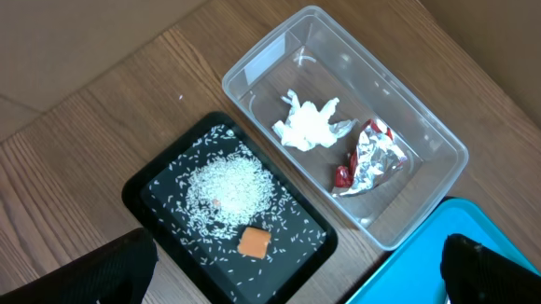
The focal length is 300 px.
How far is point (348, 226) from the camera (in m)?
0.476
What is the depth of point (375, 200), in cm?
48.7
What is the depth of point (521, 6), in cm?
43.6
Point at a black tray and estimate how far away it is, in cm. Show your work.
Position in the image: (278, 273)
Edges: (179, 266), (281, 173)
Size in pixels = √((281 - 179)² + (266 - 173)²) = 138 px
Actual size ≈ 19.7 cm
Depth = focal length × actual size / size in pixels = 300 × 19.7 / 138 = 42.8 cm
